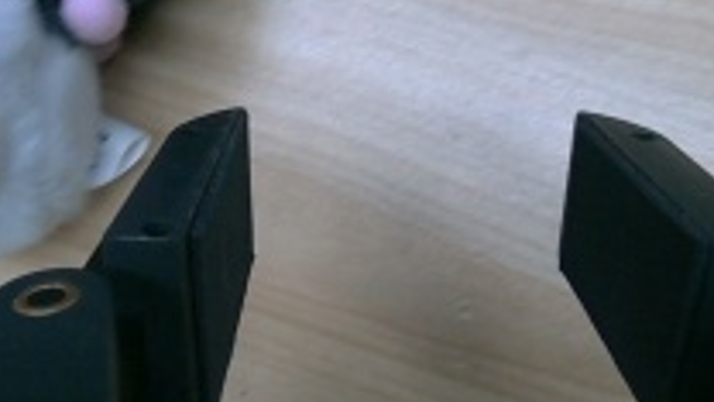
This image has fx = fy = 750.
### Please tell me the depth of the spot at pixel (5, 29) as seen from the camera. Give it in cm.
It's 10.0 centimetres away.

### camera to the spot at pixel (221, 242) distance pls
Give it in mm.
About 85 millimetres from the camera.

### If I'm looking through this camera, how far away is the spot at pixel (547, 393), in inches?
Depth: 5.1 inches.

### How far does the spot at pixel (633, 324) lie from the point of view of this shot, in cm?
Close to 8.5 centimetres.

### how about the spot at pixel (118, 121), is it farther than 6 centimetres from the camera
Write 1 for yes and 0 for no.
1

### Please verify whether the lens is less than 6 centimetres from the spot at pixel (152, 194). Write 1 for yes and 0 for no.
0

